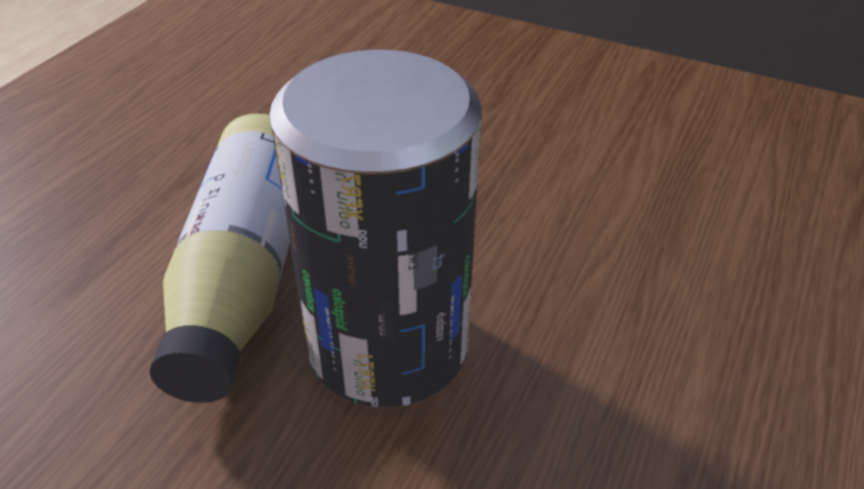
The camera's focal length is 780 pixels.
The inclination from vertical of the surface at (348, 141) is 90°.
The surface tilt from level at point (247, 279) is 49°.
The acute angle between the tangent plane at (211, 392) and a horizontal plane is 90°.
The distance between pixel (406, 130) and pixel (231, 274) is 10.9 centimeters.
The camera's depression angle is 43°.
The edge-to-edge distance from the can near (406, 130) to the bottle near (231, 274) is 1.4 centimeters.
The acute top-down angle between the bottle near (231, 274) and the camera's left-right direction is 88°.
